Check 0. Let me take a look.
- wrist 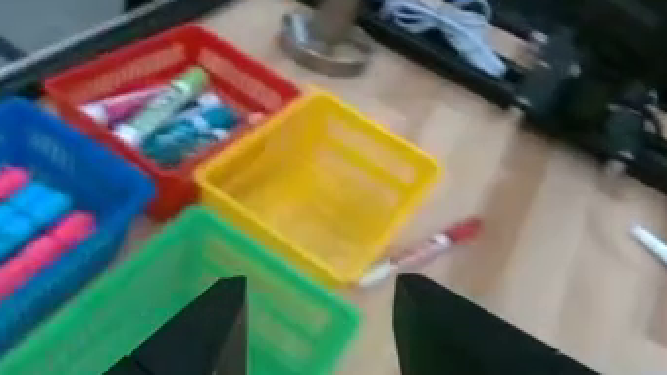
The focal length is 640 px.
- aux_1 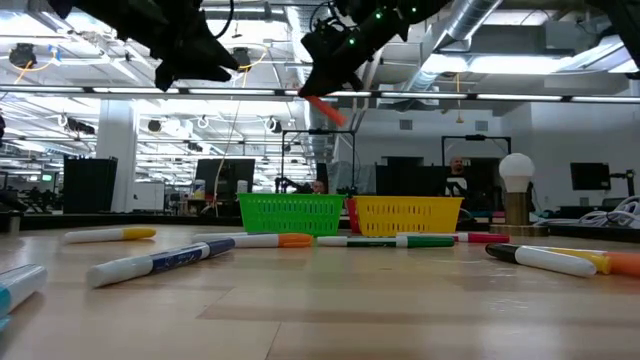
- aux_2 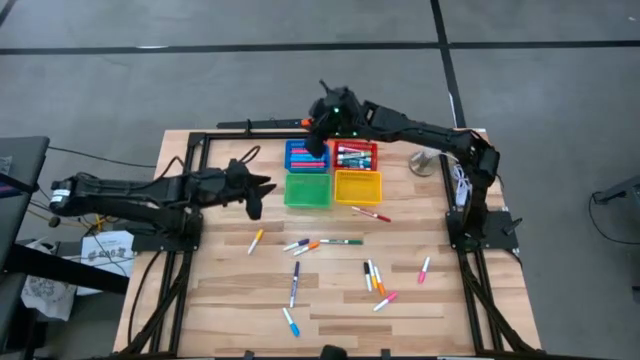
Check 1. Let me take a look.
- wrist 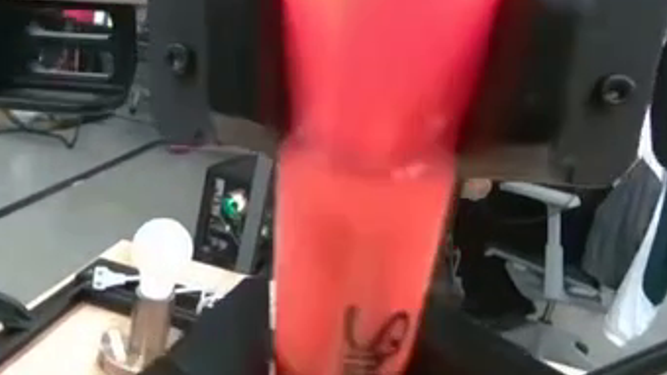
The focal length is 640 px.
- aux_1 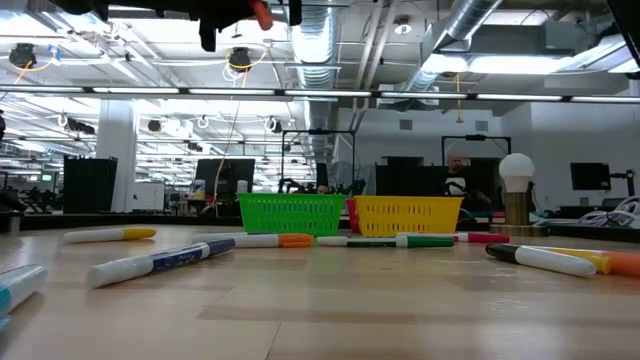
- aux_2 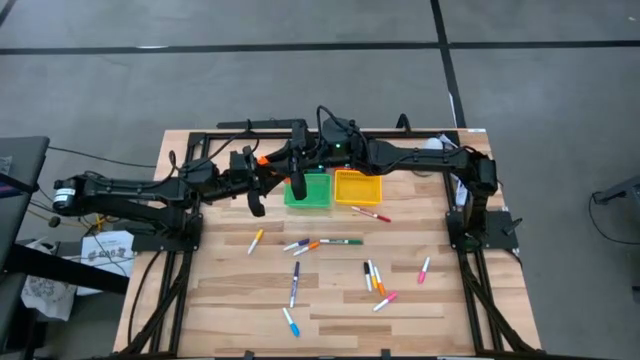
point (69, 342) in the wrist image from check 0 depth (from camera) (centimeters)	29
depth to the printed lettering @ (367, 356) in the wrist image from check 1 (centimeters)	8
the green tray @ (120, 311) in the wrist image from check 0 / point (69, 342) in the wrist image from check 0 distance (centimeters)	4
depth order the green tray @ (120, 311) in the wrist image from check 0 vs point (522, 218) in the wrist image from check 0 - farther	point (522, 218) in the wrist image from check 0
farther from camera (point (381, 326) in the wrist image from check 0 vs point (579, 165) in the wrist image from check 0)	point (579, 165) in the wrist image from check 0
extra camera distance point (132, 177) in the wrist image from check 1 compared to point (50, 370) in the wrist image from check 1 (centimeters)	331
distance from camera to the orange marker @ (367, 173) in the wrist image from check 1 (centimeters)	7
